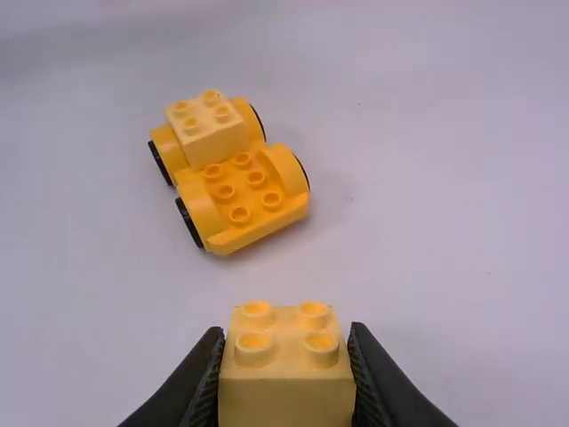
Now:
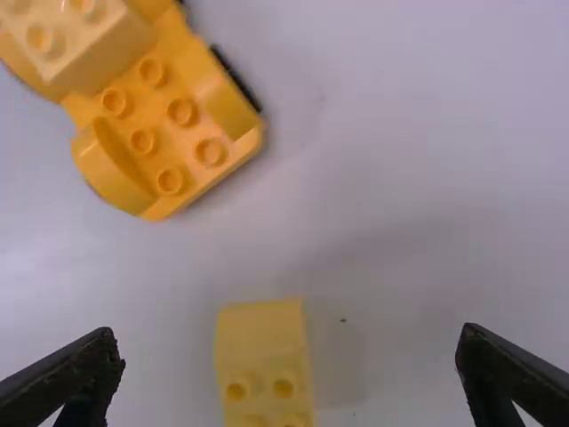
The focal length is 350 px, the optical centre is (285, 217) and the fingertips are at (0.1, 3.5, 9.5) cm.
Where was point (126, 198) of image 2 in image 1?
[208, 222]
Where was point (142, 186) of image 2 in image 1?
[221, 214]
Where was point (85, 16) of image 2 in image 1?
[219, 119]
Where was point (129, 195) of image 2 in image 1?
[210, 219]
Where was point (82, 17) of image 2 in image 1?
[217, 119]
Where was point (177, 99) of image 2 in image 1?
[255, 172]
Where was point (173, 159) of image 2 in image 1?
[245, 204]
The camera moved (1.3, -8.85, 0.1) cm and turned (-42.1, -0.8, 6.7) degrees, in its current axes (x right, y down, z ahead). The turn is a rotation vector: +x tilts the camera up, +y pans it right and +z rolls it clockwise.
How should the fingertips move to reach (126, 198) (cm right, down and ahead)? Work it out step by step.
Same point in image 1: (208, 222)
Lens distortion: small
Corrected for the turn = (208, 222) rotated by (42.1, 0.8, -6.7) degrees = (173, -75)
Shift in y = -75 - 198 = -273 px
Pixels from centre = -75 - 217 = -292 px
Depth = (focal length · move down - pixels from centre · move ahead) / shift = (350 · (-8.85) - (-292) · 0.1) / (-273) = (-3097.5 - (-29.2)) / (-273) = -3068.3 / (-273) = 11.2 cm
Right of the camera = (x - centre x) · depth / focal length = (126 - 285) · 11.2 / 350 = -5.1 cm
Down from the camera = (y - centre y) · depth / focal length = (198 - 217) · 11.2 / 350 = -0.6 cm
Offset = (right, down, depth) - fingertips = (-5.1, -0.6, 11.2) - (0.1, 3.5, 9.5) = (-5.2, -4.1, 1.7) cm
Would the fingertips close on that exact spot? no
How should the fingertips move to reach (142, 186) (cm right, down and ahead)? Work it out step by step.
Same point in image 1: (221, 214)
Lens distortion: small
Corrected for the turn = (221, 214) rotated by (42.1, 0.8, -6.7) degrees = (186, -91)
Shift in y = -91 - 186 = -277 px
Pixels from centre = -91 - 217 = -308 px
Depth = (focal length · move down - pixels from centre · move ahead) / shift = (350 · (-8.85) - (-308) · 0.1) / (-277) = (-3097.5 - (-30.8)) / (-277) = -3066.7 / (-277) = 11.1 cm
Right of the camera = (x - centre x) · depth / focal length = (142 - 285) · 11.1 / 350 = -4.5 cm
Down from the camera = (y - centre y) · depth / focal length = (186 - 217) · 11.1 / 350 = -1.0 cm
Offset = (right, down, depth) - fingertips = (-4.5, -1.0, 11.1) - (0.1, 3.5, 9.5) = (-4.6, -4.5, 1.6) cm
Would the fingertips close on that exact spot? no
